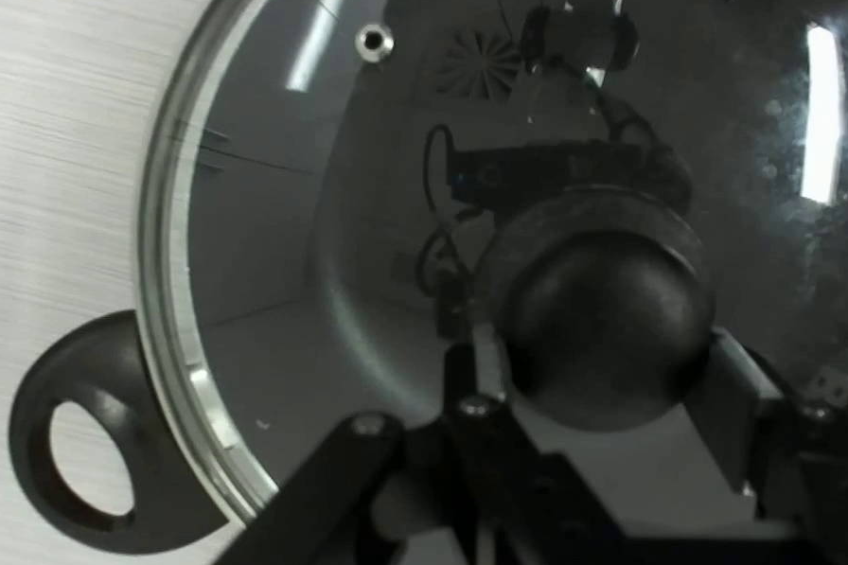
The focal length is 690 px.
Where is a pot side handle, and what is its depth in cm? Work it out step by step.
Location: (90, 371)
Endpoints: (52, 346), (145, 553)
Span in the image = √((145 - 52)² + (553 - 346)²) = 227 px
Actual span ≈ 8.1 cm
Distance = focal length × actual span / span in the image = 690 × 8.1 / 227 = 24.6 cm
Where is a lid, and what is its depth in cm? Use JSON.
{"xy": [417, 89], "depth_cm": 20.4}
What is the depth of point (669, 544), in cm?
9.5
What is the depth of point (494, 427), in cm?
12.0
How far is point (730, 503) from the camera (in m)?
0.22
